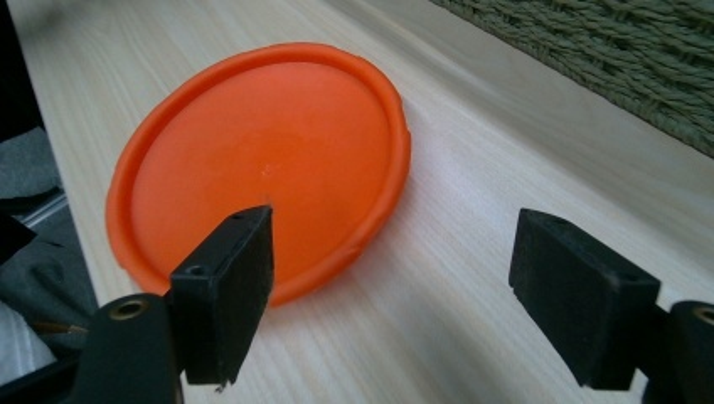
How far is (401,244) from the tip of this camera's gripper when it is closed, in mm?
51

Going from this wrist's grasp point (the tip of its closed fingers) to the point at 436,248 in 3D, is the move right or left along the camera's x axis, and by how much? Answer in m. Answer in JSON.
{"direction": "right", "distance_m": 0.025}

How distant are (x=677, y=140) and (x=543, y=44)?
0.073 meters

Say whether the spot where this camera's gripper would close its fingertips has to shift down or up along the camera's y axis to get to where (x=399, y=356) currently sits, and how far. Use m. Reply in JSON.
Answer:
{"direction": "down", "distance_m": 0.053}

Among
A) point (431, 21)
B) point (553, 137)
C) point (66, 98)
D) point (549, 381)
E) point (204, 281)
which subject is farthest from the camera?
point (66, 98)

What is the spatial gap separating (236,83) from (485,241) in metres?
0.166

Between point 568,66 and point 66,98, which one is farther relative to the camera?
point 66,98

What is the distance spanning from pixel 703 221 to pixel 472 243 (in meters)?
0.084

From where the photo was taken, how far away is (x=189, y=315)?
6.6cm

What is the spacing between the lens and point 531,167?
16.3 cm

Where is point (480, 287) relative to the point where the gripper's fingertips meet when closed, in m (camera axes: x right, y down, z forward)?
(0.040, 0.027, 0.032)

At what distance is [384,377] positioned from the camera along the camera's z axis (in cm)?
13.7

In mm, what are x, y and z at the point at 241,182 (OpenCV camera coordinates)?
(-60, -10, 191)

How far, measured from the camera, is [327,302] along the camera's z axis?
15.6 centimetres

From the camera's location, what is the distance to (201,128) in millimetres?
210

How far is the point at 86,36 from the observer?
0.308 metres

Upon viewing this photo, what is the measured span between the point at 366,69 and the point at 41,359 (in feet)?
0.949

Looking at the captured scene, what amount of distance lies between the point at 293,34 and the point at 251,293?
0.212 metres

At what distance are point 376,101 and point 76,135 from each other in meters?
0.212

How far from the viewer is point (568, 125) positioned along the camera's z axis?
0.169m

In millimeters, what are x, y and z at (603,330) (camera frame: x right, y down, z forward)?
(46, 24, 67)

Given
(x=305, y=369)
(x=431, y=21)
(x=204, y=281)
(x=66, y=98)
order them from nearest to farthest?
(x=204, y=281), (x=305, y=369), (x=431, y=21), (x=66, y=98)

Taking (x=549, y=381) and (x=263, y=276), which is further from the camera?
(x=549, y=381)

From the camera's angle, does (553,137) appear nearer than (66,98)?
Yes

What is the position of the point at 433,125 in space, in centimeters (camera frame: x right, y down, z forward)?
(3.9, -3.9, 18.6)

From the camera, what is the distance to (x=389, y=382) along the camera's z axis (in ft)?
0.447

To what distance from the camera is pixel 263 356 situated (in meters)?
0.151
